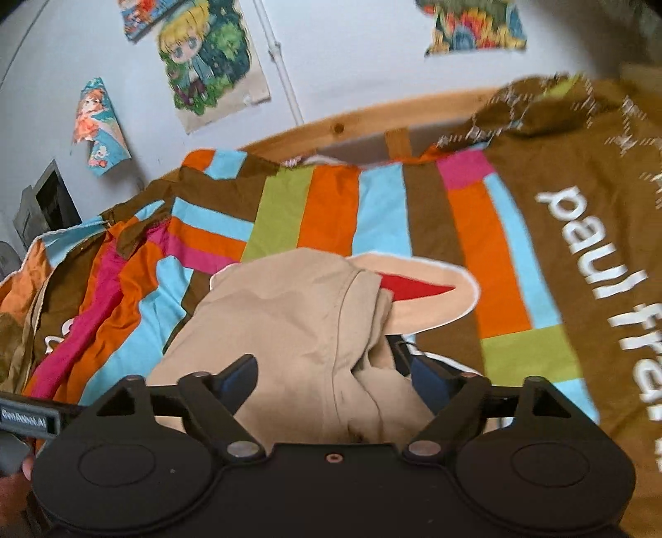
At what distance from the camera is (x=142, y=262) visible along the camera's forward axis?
409 mm

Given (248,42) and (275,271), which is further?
(248,42)

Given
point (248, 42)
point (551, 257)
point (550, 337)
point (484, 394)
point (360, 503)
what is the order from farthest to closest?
1. point (248, 42)
2. point (551, 257)
3. point (550, 337)
4. point (484, 394)
5. point (360, 503)

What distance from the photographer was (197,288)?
409 millimetres

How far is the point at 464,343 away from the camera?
27.9 cm

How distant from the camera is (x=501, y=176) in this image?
40.0 centimetres

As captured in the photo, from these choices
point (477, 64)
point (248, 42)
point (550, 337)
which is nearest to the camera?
point (550, 337)

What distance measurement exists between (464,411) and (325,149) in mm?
604

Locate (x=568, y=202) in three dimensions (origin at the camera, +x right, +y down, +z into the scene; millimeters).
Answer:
(314, -111, 318)

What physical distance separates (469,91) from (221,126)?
0.564 meters

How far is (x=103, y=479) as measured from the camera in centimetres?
3.6

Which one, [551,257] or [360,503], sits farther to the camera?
[551,257]

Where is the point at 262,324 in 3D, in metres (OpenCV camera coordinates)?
(-0.064, 0.034, 0.266)

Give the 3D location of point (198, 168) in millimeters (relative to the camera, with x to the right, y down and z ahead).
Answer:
(-255, -220, 512)

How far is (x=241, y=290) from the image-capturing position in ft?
1.042

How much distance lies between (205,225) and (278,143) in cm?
24.8

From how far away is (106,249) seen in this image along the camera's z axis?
18.33 inches

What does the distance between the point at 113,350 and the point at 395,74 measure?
69.1 cm

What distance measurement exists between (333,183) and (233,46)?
436 millimetres

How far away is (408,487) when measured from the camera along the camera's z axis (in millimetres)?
46

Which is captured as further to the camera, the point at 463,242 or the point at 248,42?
the point at 248,42

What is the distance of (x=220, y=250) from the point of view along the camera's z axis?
456mm

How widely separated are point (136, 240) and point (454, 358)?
51.0 cm
